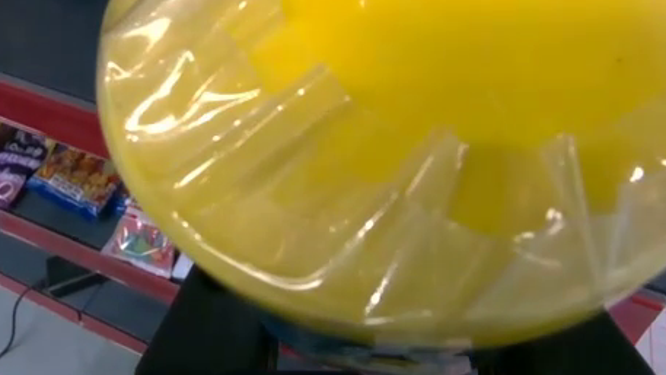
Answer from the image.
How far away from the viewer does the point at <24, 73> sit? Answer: Looks like 41.7 cm.
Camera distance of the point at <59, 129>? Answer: That's 41.1 cm.
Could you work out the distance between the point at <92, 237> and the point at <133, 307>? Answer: It comes to 44.4 cm.
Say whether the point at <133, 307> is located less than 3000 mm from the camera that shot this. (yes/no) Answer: yes
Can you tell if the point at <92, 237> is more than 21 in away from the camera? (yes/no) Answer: yes
